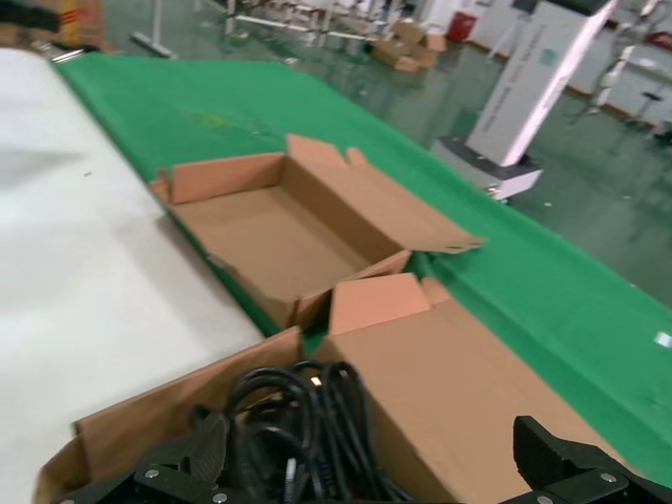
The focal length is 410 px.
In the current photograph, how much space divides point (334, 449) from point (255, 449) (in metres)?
0.069

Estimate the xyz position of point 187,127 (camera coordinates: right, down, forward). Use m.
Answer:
(-0.251, -0.211, 0.681)

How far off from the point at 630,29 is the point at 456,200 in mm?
2146

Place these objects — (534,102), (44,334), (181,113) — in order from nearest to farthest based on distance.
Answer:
1. (44,334)
2. (181,113)
3. (534,102)

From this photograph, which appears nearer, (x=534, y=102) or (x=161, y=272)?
(x=161, y=272)

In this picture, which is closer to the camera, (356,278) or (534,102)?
(356,278)

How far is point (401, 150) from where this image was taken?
0.874m

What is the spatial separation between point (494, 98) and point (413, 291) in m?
2.253

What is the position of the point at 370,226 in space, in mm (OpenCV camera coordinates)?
(41, -36, 533)

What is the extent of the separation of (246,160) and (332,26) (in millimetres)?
5484

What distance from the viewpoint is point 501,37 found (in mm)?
6415

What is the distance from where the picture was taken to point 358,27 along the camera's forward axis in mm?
5204

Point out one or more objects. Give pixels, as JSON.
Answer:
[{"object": "cables", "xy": [305, 419]}]

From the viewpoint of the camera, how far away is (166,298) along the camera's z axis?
411mm

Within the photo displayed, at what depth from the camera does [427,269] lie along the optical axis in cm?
55.8

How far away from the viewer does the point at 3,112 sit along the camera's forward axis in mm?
574

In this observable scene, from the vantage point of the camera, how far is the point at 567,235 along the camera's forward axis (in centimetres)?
270.1

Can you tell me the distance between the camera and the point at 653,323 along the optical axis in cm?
62.1
